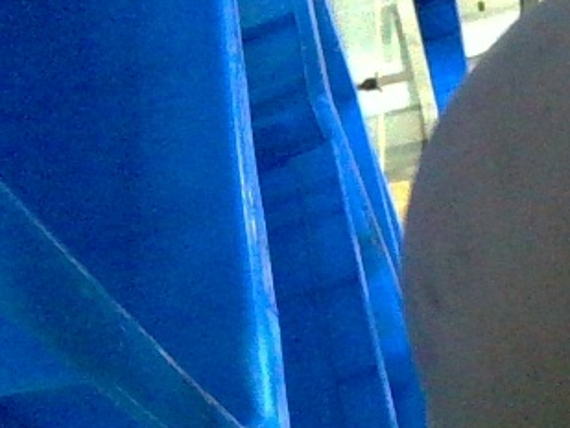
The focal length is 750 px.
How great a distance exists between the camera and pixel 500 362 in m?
0.058

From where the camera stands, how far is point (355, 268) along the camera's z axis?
18.26 inches

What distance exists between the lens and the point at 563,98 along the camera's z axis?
5.7cm

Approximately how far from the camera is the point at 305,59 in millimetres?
635

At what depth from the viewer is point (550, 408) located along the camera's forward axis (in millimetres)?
55

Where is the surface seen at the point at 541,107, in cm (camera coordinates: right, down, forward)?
(2.0, -0.8, 5.8)

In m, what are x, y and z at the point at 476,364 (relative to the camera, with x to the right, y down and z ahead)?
(0.016, 0.012, 0.060)

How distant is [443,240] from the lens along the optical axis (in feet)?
0.208

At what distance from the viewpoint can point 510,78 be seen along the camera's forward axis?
0.200 feet

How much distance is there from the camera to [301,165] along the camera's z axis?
0.548 m

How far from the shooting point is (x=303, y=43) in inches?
25.63

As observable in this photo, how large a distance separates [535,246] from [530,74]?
14 millimetres

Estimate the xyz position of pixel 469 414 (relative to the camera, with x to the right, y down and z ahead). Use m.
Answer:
(0.016, 0.017, 0.061)

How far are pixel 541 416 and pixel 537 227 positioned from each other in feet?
0.049
